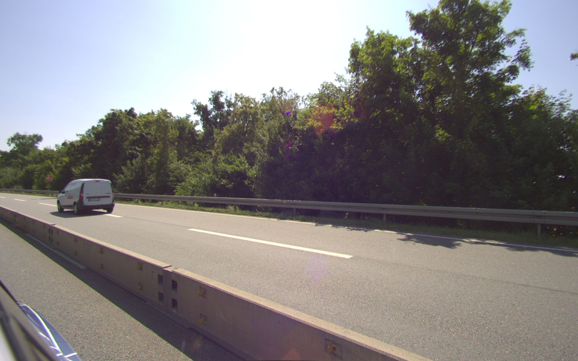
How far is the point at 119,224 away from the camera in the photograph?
11.7m

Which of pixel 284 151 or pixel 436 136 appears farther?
pixel 284 151

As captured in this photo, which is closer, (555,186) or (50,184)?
(555,186)

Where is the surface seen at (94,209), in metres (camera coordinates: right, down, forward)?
(-8.63, 1.34, 13.59)

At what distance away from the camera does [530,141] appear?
9.37 m

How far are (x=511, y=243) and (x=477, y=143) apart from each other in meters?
3.96

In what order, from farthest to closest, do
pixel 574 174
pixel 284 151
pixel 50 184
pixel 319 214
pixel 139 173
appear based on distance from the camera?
pixel 50 184 → pixel 139 173 → pixel 284 151 → pixel 319 214 → pixel 574 174

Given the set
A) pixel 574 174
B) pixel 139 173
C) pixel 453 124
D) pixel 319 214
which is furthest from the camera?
pixel 139 173

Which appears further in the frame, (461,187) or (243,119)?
(243,119)

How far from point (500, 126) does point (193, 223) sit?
39.2 ft

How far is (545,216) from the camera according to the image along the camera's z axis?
24.1 feet

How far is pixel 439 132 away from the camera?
988 cm

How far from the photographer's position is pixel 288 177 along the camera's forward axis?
15.1 meters

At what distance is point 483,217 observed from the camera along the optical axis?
26.8ft

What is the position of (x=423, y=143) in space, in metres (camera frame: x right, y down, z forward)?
(5.27, -1.32, 11.38)

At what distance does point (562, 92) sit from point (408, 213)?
7.15 metres

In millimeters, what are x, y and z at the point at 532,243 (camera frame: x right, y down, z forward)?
(5871, 1473, 7095)

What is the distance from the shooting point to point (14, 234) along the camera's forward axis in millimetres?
9467

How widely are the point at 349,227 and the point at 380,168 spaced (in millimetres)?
5018

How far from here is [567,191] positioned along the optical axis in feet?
27.4

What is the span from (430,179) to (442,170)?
578 mm

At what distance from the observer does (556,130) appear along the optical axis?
9.06 m

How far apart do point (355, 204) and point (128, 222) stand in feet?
31.3
